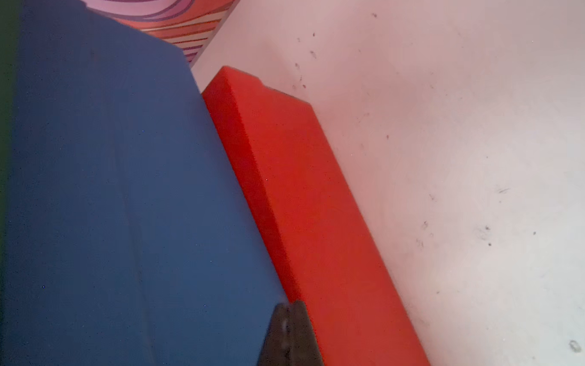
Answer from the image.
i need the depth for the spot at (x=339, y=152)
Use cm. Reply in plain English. 28.7cm from the camera.
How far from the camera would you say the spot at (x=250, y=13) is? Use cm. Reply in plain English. The depth is 38.7cm.
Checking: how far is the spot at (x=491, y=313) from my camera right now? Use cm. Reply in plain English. Approximately 20.6cm.
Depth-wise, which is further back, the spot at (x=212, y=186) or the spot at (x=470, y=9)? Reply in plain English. The spot at (x=470, y=9) is more distant.
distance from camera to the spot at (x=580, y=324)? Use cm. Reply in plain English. Estimated at 17.8cm.
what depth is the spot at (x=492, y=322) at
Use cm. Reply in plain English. 20.6cm from the camera.
